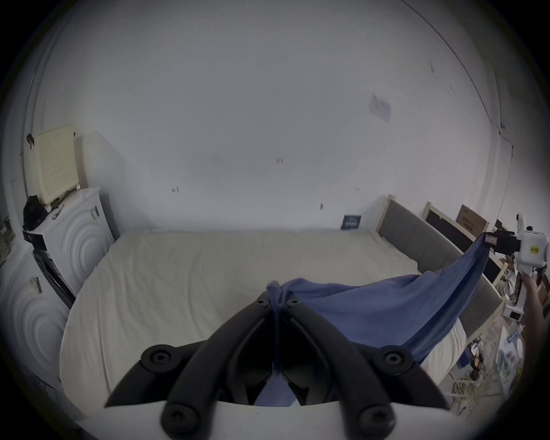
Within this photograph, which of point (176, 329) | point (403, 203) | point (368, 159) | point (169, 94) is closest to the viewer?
point (176, 329)

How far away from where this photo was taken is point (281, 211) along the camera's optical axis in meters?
1.089

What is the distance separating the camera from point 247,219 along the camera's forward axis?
107.6 cm

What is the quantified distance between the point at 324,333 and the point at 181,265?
0.807m

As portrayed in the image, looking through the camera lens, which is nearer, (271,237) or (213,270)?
(213,270)

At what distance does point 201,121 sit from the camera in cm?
73.3

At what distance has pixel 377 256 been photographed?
0.936 m

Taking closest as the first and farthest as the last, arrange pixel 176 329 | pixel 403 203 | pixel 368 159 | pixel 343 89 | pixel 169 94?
pixel 176 329, pixel 169 94, pixel 343 89, pixel 368 159, pixel 403 203

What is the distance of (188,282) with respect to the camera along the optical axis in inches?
24.32

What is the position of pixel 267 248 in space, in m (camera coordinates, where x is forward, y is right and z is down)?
(0.916, -0.047, 0.157)

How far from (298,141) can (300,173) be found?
0.204m

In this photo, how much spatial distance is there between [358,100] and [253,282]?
124.3 centimetres

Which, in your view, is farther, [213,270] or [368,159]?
[368,159]

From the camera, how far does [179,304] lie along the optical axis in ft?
1.688

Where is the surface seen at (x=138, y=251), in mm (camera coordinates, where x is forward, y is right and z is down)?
(693, -763, 176)

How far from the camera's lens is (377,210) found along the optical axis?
4.067 ft

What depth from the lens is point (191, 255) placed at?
0.767m

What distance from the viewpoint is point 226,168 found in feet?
2.931

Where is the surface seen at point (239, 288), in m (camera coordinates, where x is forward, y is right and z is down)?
(0.647, -0.155, 0.291)

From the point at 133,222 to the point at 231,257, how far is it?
0.848 metres

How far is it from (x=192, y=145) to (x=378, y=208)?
1.475 metres

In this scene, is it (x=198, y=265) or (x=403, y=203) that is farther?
(x=403, y=203)

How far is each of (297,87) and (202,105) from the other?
21.29 inches
